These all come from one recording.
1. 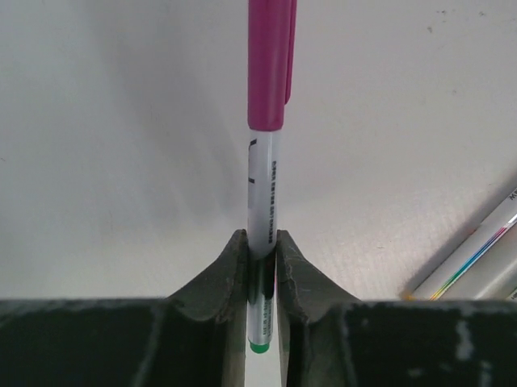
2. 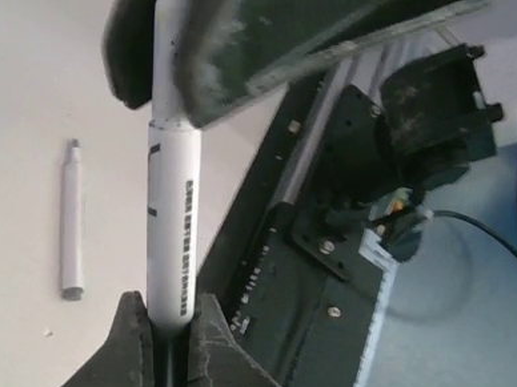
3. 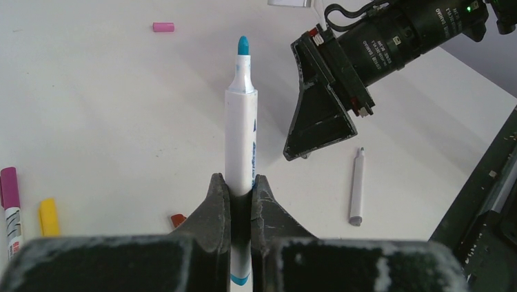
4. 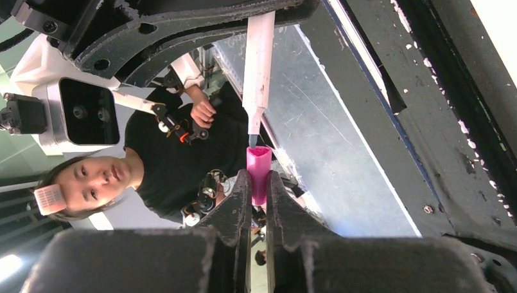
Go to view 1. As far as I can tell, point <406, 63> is 155 millimeters from the camera.
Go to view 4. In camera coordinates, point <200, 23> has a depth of 134 millimeters.
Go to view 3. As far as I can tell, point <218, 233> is 77 millimeters from the camera.
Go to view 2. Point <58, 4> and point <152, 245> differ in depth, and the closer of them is point <152, 245>.
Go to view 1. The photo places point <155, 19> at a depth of 163 millimeters.
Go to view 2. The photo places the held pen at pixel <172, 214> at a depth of 108 millimeters.
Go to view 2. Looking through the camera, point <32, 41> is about 397 millimeters away.
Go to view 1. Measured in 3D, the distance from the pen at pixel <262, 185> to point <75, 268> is 153 millimeters.
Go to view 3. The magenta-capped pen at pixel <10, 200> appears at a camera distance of 245 millimeters.
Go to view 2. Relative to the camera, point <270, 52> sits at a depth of 101 millimeters.
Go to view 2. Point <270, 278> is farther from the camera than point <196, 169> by 336 millimeters.
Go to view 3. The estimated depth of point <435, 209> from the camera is 369 millimeters.
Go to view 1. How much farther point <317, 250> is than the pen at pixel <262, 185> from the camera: 75 millimeters.
